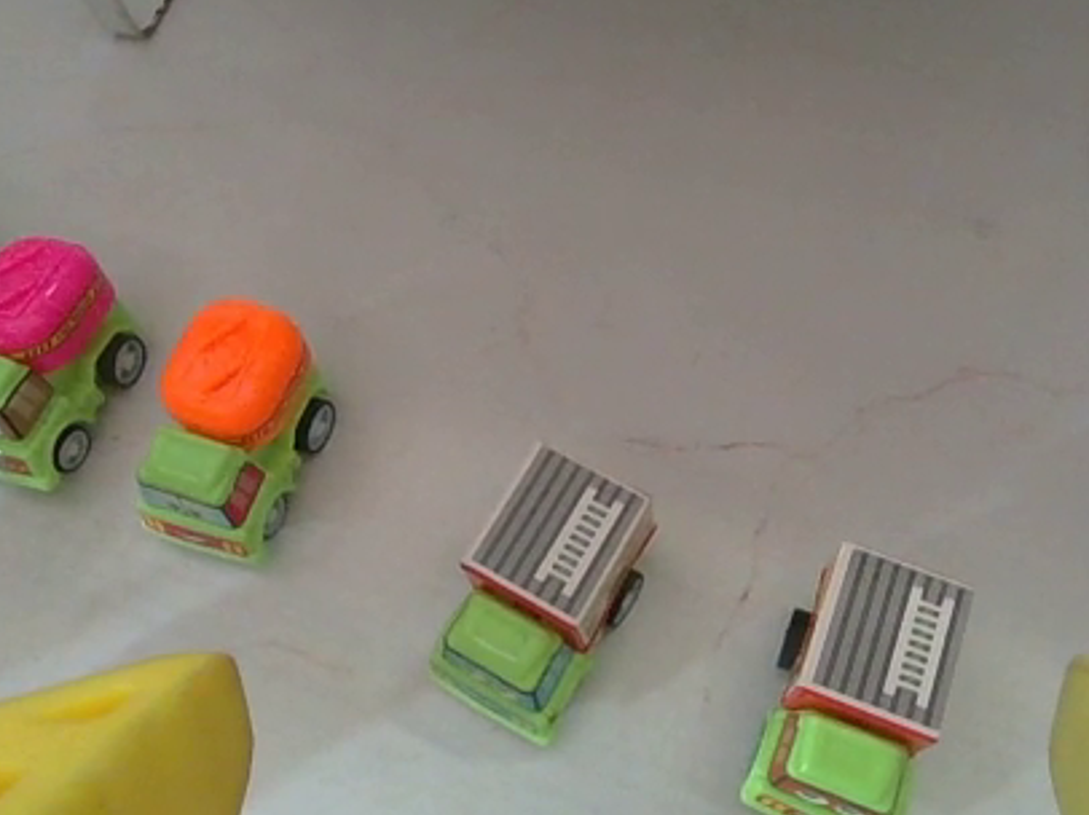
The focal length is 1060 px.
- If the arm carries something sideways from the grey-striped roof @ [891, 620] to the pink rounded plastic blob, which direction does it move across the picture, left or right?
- left
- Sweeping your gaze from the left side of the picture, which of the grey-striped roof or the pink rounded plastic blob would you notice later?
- the grey-striped roof
